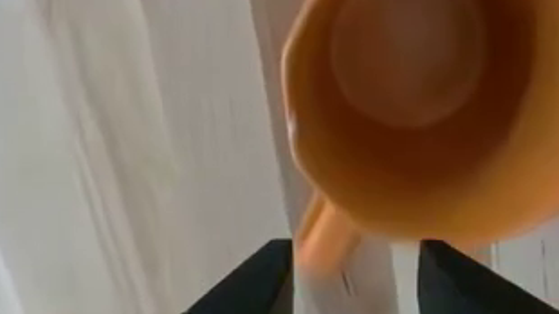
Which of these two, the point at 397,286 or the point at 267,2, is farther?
the point at 397,286

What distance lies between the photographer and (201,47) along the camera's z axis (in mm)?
241

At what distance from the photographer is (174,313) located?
27.9cm

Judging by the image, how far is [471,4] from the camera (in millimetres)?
226

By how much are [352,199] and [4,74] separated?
169mm

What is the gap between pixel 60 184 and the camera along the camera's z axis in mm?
264

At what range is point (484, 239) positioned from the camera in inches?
6.04

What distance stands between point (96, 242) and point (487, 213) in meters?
0.181

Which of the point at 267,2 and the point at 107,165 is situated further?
the point at 107,165

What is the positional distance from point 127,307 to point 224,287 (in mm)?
213

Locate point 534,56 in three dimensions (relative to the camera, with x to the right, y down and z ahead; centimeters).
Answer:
(8.5, -3.3, 18.9)

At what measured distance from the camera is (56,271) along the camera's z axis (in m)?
0.276

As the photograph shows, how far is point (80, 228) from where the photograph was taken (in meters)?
0.269

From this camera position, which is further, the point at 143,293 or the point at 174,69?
the point at 143,293

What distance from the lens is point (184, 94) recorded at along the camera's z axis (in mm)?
248

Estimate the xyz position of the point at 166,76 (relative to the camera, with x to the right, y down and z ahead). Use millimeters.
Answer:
(-46, -33, 246)

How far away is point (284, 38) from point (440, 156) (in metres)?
0.079
